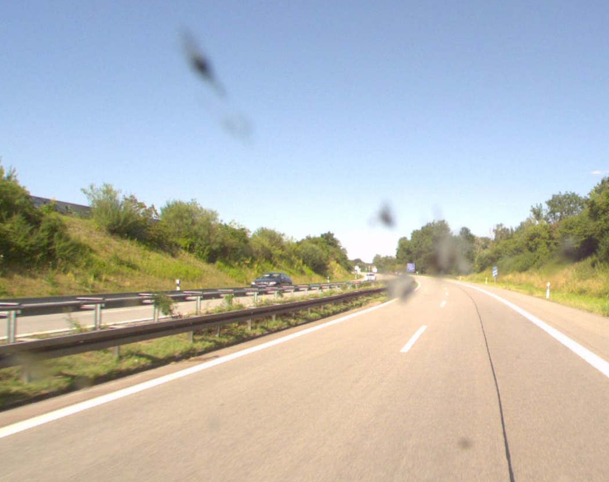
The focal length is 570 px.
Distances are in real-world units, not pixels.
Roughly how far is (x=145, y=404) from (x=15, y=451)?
6.47 ft

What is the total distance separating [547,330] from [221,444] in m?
11.2

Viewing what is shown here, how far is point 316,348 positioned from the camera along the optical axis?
42.5 ft

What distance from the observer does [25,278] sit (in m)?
35.7

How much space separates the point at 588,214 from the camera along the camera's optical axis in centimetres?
4706

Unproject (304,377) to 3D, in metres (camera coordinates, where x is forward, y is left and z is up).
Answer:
(9.24, -0.08, -2.14)

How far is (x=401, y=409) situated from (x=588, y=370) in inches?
142

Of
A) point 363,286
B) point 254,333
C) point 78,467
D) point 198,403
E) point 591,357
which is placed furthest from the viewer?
point 363,286

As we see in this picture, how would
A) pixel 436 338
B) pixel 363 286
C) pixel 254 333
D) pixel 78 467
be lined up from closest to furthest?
pixel 78 467 → pixel 436 338 → pixel 254 333 → pixel 363 286

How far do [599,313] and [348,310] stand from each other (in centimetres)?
1190

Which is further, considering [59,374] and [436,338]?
[436,338]

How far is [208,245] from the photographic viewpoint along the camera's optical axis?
6189 centimetres

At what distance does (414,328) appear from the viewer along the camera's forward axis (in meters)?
16.9

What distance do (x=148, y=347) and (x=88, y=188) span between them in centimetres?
4043

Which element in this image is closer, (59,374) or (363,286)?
(59,374)

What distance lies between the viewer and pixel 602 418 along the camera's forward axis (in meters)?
5.19

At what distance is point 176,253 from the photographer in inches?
2279

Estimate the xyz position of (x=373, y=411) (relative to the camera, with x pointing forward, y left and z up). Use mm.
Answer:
(6497, -812, -1944)

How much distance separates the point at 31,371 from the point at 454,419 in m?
6.35

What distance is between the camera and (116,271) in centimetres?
4367

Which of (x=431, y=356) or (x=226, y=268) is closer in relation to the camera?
(x=431, y=356)

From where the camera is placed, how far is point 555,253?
67.8 meters

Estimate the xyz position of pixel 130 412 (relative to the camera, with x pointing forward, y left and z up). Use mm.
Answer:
(7604, 1955, -2055)
